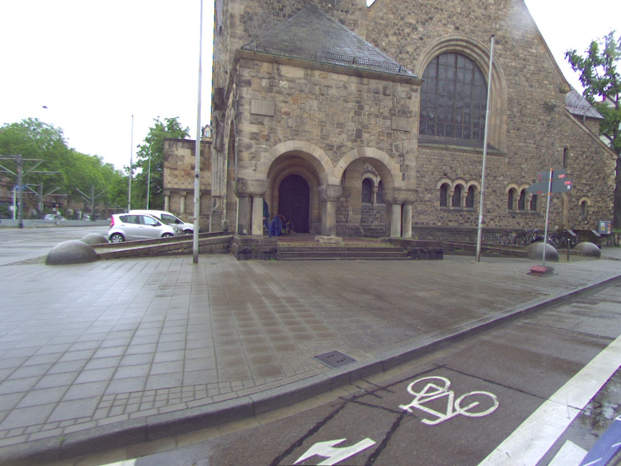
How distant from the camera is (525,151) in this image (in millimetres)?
25436

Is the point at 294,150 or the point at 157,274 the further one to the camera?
the point at 294,150

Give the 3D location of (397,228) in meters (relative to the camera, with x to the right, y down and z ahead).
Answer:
(3.42, -0.19, 15.02)

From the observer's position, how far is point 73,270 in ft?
30.4

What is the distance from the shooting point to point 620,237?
29.4m

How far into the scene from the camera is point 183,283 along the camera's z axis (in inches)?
311

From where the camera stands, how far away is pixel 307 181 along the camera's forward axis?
20.4 m

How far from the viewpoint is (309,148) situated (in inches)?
543

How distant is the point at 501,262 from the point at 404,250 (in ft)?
11.3

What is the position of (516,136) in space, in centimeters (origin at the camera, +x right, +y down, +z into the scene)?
(1355, -614, 2503)

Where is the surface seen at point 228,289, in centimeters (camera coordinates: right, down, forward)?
(-154, 102, 732)

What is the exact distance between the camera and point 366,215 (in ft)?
73.0

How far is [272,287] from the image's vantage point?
7.53 meters

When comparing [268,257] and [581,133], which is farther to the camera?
[581,133]

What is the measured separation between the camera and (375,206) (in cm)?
2240

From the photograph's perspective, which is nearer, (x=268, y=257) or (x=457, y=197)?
(x=268, y=257)

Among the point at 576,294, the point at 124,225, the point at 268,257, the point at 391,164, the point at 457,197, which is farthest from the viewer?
the point at 457,197

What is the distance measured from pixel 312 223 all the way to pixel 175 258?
9141mm

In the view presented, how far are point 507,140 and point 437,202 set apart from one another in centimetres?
667

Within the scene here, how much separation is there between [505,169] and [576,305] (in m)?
19.6

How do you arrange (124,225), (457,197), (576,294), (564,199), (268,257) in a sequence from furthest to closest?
(564,199)
(457,197)
(124,225)
(268,257)
(576,294)

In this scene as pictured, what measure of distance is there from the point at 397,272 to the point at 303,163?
35.3 feet

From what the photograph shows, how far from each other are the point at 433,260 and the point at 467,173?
13.1 metres
